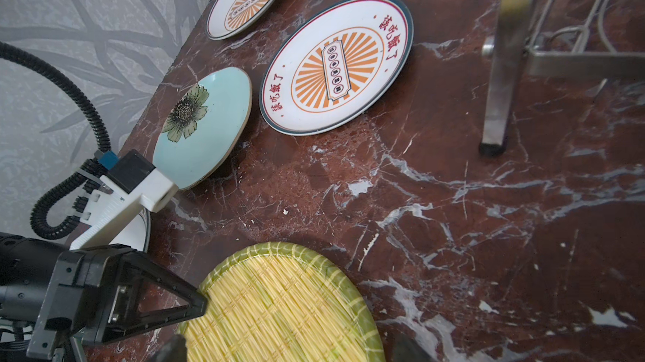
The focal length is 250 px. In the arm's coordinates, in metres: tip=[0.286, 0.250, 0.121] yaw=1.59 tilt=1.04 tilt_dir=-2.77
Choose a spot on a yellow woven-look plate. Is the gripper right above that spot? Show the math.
Yellow woven-look plate: pixel (287, 356)
Going straight down, the gripper lands at: (360, 344)
Gap right in the image ≈ -0.058 m
Gap up in the image ≈ -0.008 m
Image right, in the arm's axes = (cos(yaw), sin(yaw)) = (cos(1.59), sin(1.59)) = (-0.019, 1.000)
Image up, in the arm's axes = (-sin(yaw), cos(yaw)) = (-1.000, -0.019)
Move = gap right × image right + gap up × image up = -0.058 × (-0.019, 1.000) + (-0.008) × (-1.000, -0.019) = (0.009, -0.058) m
Goal = tip + move = (0.286, 0.250) + (0.009, -0.058) = (0.295, 0.192) m
Length of the move = √(0.009² + (-0.058)²) = 0.059 m
Lined up (within 0.02 m)? 0.059 ≥ 0.02, so no
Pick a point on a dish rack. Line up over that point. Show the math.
Dish rack: pixel (518, 50)
Going straight down, the gripper lands at: (360, 344)
Gap right in the image ≈ 0.110 m
Gap up in the image ≈ 0.116 m
Image right, in the arm's axes = (cos(yaw), sin(yaw)) = (cos(1.59), sin(1.59)) = (-0.019, 1.000)
Image up, in the arm's axes = (-sin(yaw), cos(yaw)) = (-1.000, -0.019)
Move = gap right × image right + gap up × image up = 0.110 × (-0.019, 1.000) + 0.116 × (-1.000, -0.019) = (-0.118, 0.108) m
Goal = tip + move = (0.286, 0.250) + (-0.118, 0.108) = (0.168, 0.358) m
Length of the move = √((-0.118)² + 0.108²) = 0.160 m
Lined up before the move (within 0.02 m)? 0.160 ≥ 0.02, so no
